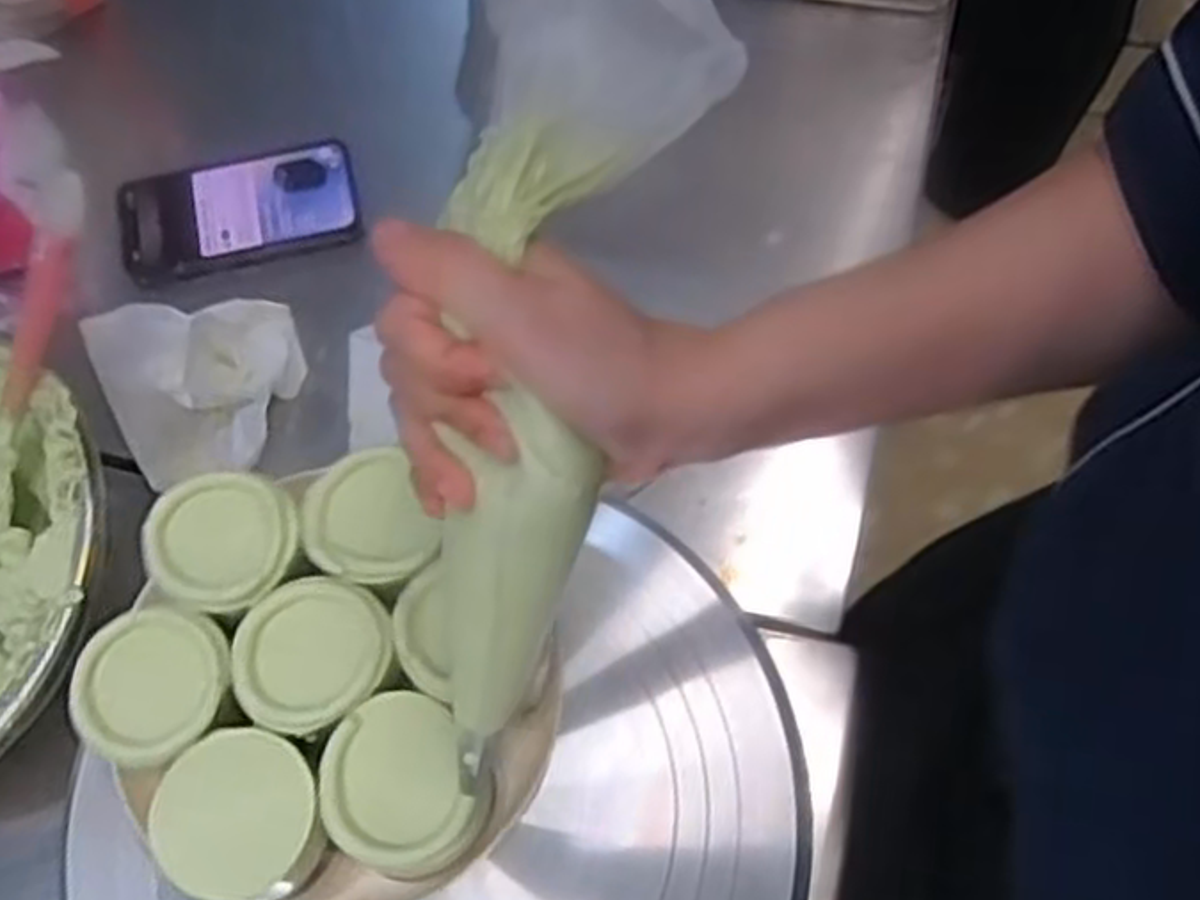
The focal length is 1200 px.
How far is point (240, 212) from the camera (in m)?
0.740
